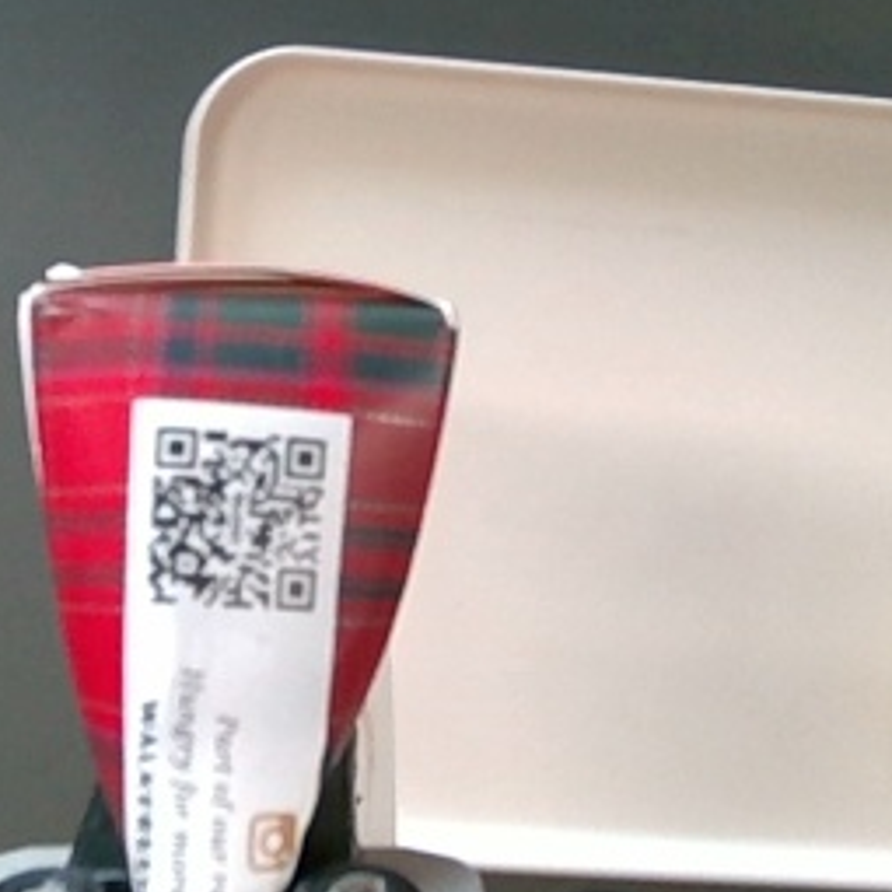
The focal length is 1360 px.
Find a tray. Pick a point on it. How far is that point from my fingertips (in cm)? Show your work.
Where the fingertips would meet: at (220, 775), depth ~ 16.3 cm
Tray: at (844, 390), depth ~ 46.1 cm
Forward = object depth - fingertip depth = 46.1 - 16.3 = 29.8 cm
Right of the fingertips ~ 19.0 cm
Down from the fingertips ~ -3.5 cm
Distance = sqrt(forward**2 + right**2 + down**2) = sqrt(29.8**2 + 19.0**2 + (-3.5)**2) = 35.5 cm
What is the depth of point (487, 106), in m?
0.45
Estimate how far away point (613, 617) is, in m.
0.46
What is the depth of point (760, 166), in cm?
45.6
